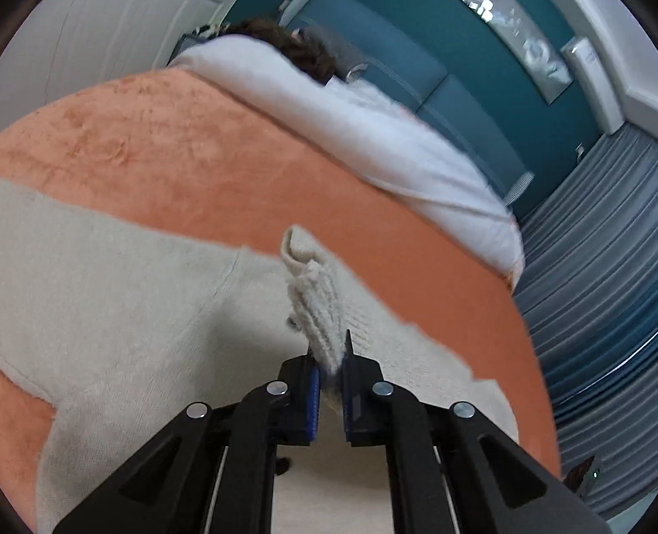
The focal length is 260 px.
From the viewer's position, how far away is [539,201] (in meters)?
1.738

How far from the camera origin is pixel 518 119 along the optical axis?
1.305 metres

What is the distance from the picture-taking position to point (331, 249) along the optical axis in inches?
15.87

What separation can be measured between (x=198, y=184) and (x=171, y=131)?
13.7 centimetres

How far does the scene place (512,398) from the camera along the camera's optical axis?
0.513 m

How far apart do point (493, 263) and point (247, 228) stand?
1.192 m

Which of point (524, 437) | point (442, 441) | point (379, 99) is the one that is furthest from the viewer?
point (379, 99)

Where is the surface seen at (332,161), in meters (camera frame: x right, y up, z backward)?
(0.008, 0.279, -0.655)

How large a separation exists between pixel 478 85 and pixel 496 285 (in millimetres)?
1297

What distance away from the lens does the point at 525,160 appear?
1.494 metres

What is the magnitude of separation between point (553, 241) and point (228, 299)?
2.289 meters

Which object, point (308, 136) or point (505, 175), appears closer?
point (308, 136)

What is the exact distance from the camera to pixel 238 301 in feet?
0.758

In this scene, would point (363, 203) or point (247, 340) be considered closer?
point (247, 340)

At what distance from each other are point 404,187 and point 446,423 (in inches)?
29.70

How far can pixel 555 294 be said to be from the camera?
133.6cm

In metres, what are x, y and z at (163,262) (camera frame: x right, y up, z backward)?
(-0.148, 0.004, -0.201)

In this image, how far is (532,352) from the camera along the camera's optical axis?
0.929 meters

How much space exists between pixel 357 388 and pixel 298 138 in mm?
657

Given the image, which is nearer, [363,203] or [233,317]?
[233,317]

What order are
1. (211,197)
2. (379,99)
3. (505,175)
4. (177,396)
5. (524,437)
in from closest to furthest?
(177,396), (211,197), (524,437), (379,99), (505,175)

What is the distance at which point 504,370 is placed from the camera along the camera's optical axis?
57.3cm

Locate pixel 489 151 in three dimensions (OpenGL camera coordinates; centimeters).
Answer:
(112.1, 81.6, -146.3)
